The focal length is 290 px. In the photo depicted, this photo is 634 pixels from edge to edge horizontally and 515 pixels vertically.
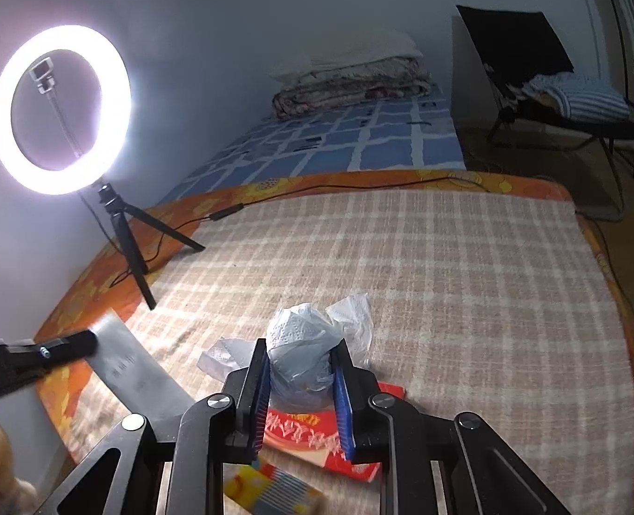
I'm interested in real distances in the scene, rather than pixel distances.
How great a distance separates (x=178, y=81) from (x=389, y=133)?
868 millimetres

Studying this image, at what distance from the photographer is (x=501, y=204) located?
0.342 m

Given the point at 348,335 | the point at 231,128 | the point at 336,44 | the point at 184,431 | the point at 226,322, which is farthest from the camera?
the point at 231,128

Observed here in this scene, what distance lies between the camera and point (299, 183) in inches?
21.99

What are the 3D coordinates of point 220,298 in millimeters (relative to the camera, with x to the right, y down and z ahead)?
(-124, 52, 353)

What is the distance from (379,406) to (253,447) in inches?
1.45

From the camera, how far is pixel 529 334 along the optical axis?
0.674 feet

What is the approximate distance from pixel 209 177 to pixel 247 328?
74.9 centimetres

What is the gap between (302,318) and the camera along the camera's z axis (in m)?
0.103

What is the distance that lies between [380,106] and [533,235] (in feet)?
3.001

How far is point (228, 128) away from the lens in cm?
120.2

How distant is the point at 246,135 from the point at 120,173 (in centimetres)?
64.2

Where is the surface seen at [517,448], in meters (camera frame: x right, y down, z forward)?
(0.154, 0.138, 0.138)

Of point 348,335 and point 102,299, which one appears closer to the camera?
point 348,335

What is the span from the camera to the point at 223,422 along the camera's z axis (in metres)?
0.068

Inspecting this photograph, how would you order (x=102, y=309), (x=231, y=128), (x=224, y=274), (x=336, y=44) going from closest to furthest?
(x=224, y=274), (x=102, y=309), (x=336, y=44), (x=231, y=128)

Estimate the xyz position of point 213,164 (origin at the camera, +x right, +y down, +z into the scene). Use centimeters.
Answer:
(-39.1, -36.0, 101.1)

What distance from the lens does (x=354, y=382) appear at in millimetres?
85

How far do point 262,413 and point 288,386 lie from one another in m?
0.018

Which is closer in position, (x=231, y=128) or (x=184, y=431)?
(x=184, y=431)

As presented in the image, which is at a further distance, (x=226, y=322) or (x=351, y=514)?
(x=226, y=322)

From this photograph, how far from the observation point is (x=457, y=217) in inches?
13.69

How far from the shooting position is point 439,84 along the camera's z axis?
1.285 metres
